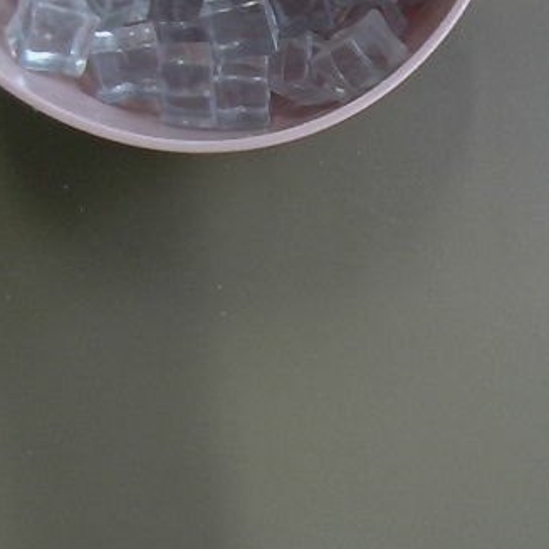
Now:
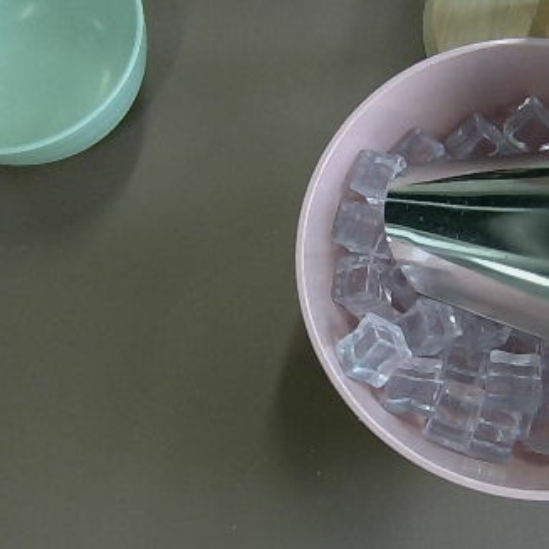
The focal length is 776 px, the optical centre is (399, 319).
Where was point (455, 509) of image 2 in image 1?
[250, 202]
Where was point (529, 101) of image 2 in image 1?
out of view
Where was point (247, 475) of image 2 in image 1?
[1, 236]
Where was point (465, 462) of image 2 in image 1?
[209, 132]
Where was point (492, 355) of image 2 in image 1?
out of view
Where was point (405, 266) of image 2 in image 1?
out of view
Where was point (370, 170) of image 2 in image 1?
out of view
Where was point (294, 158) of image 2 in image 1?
out of view
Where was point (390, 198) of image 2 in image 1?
out of view
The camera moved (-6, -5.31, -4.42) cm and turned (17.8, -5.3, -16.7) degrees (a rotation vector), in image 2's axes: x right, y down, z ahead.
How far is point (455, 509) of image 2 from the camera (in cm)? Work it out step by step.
In image 1: (250, 202)
Lens distortion: small
Without the rotation = (250, 202) rotated by (-17.8, 5.3, 16.7) degrees = (328, 415)
Shift in x = 328 - 455 = -127 px
Pixels from centre = 328 - 399 = -71 px
Depth = (focal length · move right - pixels from centre · move ahead) / shift = (776 · (-6) - (-71) · (-4.42)) / (-127) = (-4656 - 313.82) / (-127) = -4969.82 / (-127) = 39.1 cm
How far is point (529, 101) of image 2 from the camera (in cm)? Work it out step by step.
In image 1: out of view, so can't triangulate
Depth ≈ 37.0 cm
